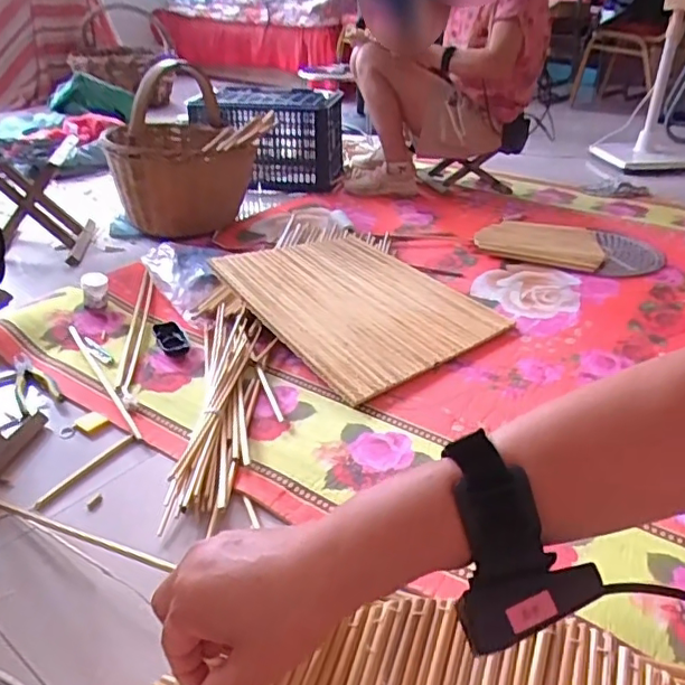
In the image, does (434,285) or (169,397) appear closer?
(169,397)

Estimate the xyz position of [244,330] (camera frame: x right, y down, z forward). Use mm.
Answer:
(-190, -23, 1224)

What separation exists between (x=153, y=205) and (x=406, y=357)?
0.83 metres

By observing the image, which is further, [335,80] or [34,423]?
[335,80]

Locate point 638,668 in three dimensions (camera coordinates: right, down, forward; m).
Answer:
(0.164, 0.180, 0.349)

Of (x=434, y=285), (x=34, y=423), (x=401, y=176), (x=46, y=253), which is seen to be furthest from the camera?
(x=401, y=176)

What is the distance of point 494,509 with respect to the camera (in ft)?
1.01

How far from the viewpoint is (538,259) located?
151.8 centimetres

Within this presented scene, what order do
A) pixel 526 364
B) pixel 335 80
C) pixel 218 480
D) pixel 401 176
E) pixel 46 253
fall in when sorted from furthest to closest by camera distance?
1. pixel 335 80
2. pixel 401 176
3. pixel 46 253
4. pixel 526 364
5. pixel 218 480

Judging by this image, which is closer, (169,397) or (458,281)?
(169,397)

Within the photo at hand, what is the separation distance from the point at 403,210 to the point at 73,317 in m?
0.93

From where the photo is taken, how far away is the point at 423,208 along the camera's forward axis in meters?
1.80

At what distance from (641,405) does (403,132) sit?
1745 millimetres

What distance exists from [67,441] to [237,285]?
16.96 inches

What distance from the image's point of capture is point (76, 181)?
6.495 feet

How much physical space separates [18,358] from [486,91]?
1.31m

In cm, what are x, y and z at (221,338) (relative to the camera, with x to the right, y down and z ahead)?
(-23.7, -0.8, 123.2)

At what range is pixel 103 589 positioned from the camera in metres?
0.76

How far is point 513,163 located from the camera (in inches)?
77.23

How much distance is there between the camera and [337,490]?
897 millimetres

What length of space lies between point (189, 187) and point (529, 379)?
90.9cm

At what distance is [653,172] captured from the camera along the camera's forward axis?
198.9 cm

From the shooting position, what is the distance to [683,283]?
1.49m
